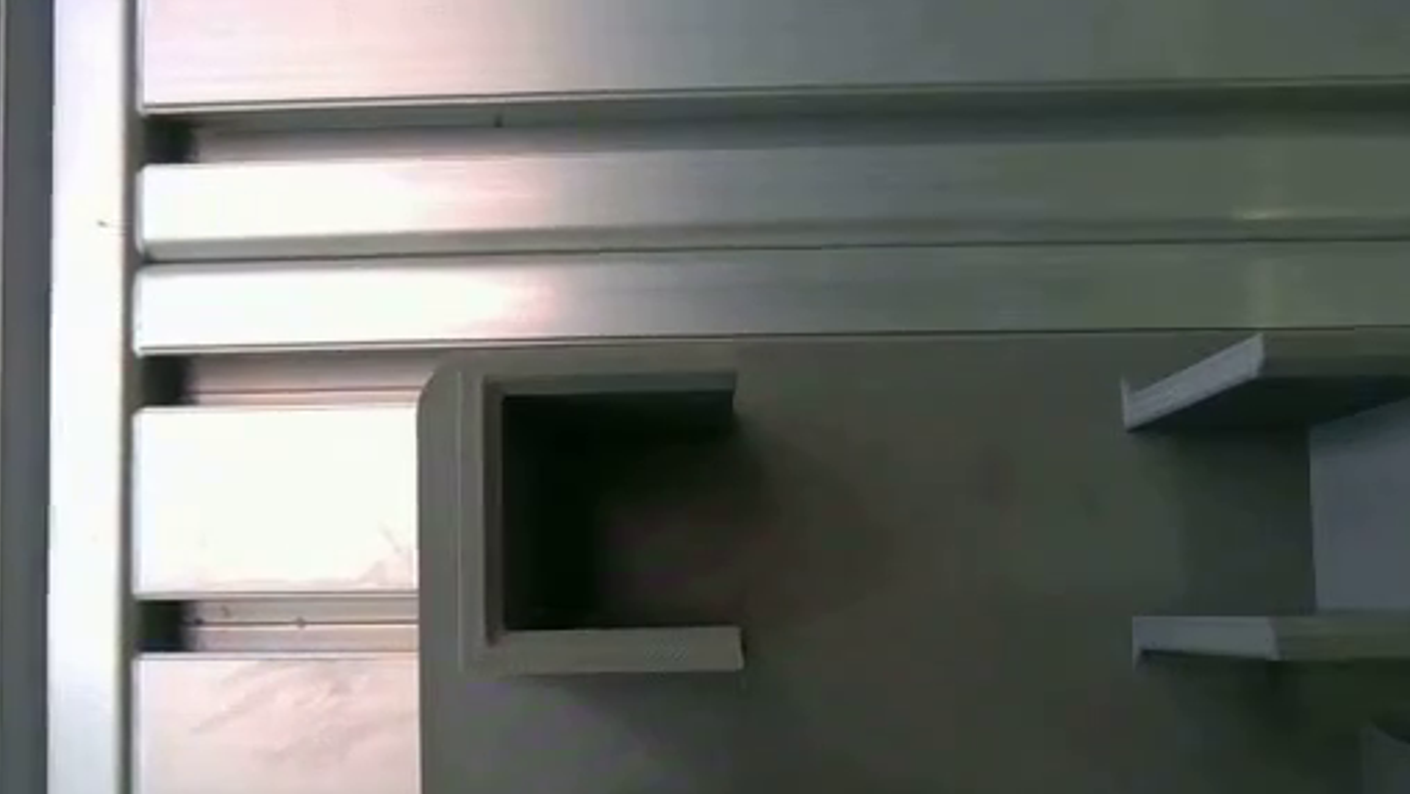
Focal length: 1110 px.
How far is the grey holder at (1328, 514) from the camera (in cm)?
12.9
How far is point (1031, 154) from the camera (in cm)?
17.4
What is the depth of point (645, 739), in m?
0.167
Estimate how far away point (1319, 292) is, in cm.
17.1
